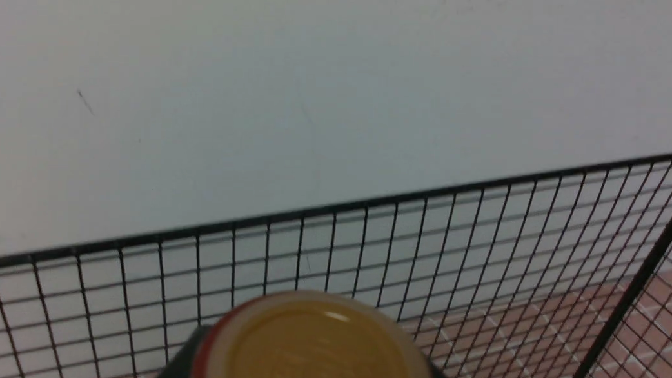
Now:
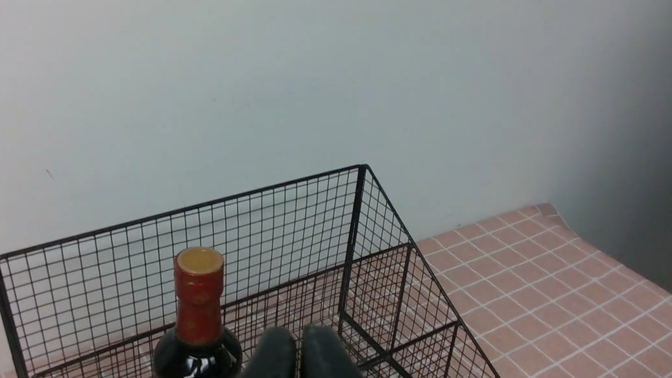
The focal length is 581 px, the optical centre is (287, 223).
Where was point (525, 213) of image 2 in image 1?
out of view
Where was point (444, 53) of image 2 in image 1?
out of view
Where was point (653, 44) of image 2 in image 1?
out of view
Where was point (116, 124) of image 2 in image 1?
[210, 10]
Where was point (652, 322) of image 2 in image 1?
out of view
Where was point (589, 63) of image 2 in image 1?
out of view
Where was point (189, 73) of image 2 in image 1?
out of view
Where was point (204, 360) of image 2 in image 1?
out of view
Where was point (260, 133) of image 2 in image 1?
[471, 64]
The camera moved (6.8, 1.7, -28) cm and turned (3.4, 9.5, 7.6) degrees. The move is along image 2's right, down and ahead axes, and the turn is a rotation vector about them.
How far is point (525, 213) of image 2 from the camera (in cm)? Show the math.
Same point in image 1: out of view, so can't triangulate
Depth by eye ≈ 105.9 cm
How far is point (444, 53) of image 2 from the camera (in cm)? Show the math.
Same point in image 1: out of view, so can't triangulate
Depth by eye ≈ 71.8 cm
